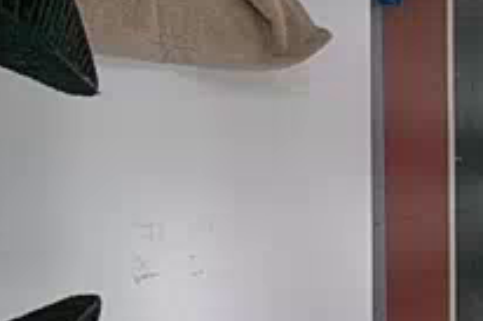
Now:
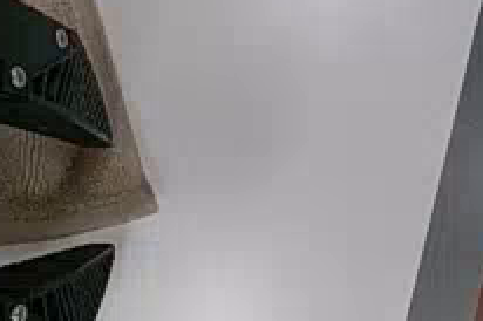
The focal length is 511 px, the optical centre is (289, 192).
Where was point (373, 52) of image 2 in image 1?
[325, 14]
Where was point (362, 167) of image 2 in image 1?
[333, 83]
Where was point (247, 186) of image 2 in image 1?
[287, 107]
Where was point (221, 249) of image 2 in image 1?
[284, 143]
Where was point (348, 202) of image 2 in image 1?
[331, 105]
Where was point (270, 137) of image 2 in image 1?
[291, 77]
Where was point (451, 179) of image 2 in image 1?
hidden
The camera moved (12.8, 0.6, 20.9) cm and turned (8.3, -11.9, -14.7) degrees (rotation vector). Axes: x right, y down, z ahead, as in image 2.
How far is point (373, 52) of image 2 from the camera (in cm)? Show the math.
Match in image 1: (325, 14)
Lens distortion: small
Without the rotation = (325, 14) rotated by (-8.3, 11.9, 14.7) degrees = (466, 115)
Disparity in x = 466 - 373 = 93 px
Pixels from centre = 466 - 289 = 177 px
Depth = (focal length * move right - pixels from centre * move ahead) / disparity = (511 * 12.8 - 177 * 20.9) / 93 = (6540.8 - 3699.3) / 93 = 2841.5 / 93 = 30.6 cm
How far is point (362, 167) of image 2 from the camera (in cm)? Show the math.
Match in image 1: (333, 83)
Lens distortion: small
Without the rotation = (333, 83) rotated by (-8.3, 11.9, 14.7) degrees = (459, 184)
Disparity in x = 459 - 362 = 97 px
Pixels from centre = 459 - 289 = 170 px
Depth = (focal length * move right - pixels from centre * move ahead) / disparity = (511 * 12.8 - 170 * 20.9) / 97 = (6540.8 - 3553) / 97 = 2987.8 / 97 = 30.8 cm
